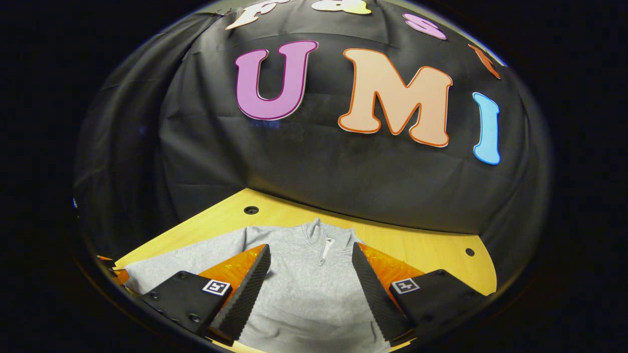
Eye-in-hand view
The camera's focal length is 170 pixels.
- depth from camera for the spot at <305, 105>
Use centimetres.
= 44.9
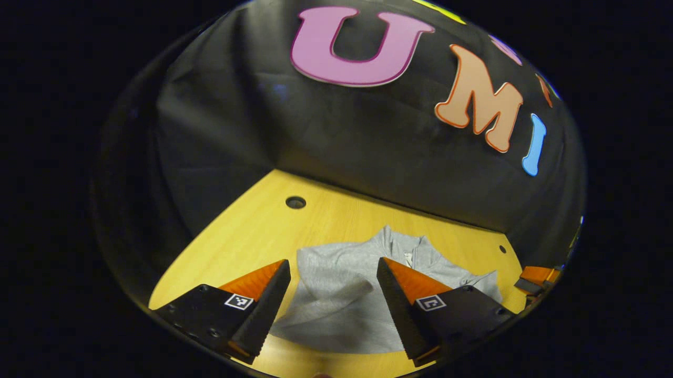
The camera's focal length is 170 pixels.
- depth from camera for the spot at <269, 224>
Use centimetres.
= 34.3
